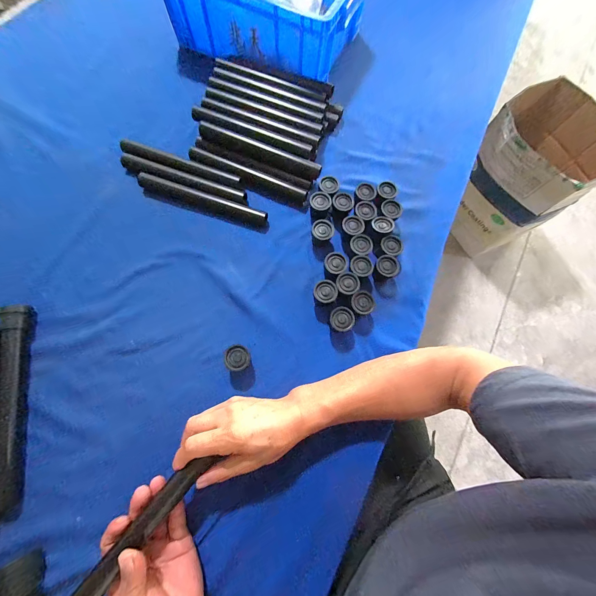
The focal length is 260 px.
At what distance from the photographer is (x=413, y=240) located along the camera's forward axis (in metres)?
0.434

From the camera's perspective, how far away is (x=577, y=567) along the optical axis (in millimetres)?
161

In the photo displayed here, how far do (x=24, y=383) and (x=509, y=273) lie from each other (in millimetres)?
1589

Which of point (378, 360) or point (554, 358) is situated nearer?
point (378, 360)

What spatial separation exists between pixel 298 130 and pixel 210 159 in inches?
6.29

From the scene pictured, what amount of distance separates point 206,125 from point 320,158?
0.207m

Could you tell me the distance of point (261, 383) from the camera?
0.365 m

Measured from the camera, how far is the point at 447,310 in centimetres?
111.7

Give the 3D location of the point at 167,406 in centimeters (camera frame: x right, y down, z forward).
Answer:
(-17.8, 14.8, 35.1)

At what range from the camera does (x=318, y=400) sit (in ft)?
1.036

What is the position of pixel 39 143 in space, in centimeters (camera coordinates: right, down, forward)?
(-45.9, -27.5, 45.6)

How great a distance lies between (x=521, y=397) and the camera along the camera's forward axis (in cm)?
24.1

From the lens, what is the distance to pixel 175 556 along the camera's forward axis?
0.929 feet

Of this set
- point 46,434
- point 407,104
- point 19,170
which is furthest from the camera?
point 407,104

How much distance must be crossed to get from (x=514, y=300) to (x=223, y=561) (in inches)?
54.61

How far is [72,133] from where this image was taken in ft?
1.584

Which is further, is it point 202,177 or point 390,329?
point 202,177

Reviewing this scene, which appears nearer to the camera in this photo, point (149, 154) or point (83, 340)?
point (83, 340)

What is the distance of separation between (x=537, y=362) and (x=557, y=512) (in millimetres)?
1167

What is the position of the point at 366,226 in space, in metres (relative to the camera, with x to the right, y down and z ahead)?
(0.110, -0.114, 0.410)

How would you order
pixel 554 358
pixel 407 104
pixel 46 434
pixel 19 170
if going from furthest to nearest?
1. pixel 554 358
2. pixel 407 104
3. pixel 19 170
4. pixel 46 434

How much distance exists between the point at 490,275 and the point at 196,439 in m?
1.363

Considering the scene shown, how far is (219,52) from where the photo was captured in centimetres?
51.5
